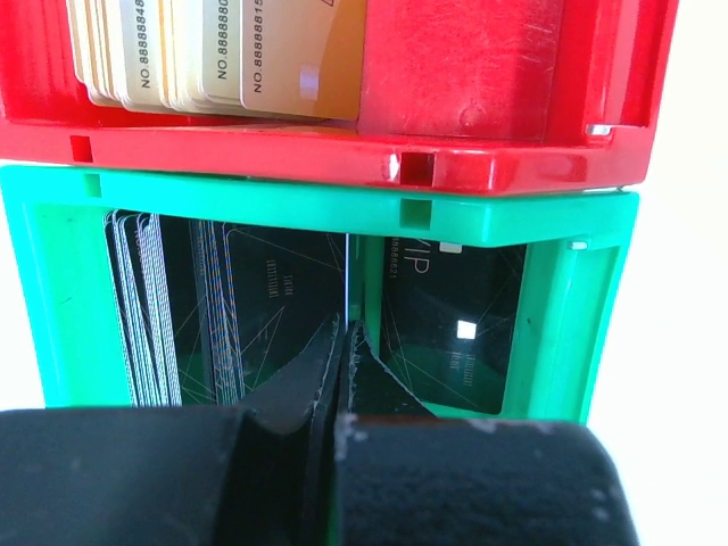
[request] Give me the range from the camera to the green bin located at (478, 217). In mm, please.
[reply] 87
[request] Which of the spot at (460, 399) or the spot at (320, 160) is the shorter distance from the camera?
[reply] spot at (320, 160)
[request] What's the distance from my viewpoint to the spot at (631, 457) (mm)?
[reply] 179
[request] How far away does the spot at (484, 388) sit from the point where this was shot (mm)?
[reply] 181
[request] From where the camera sits, does the spot at (258, 163) lie nearer than the spot at (710, 329)? Reply YES or NO.
[reply] YES.
[request] Is the separation between the spot at (267, 385) and the camera under 39 mm? Reply YES or NO.
[reply] NO.
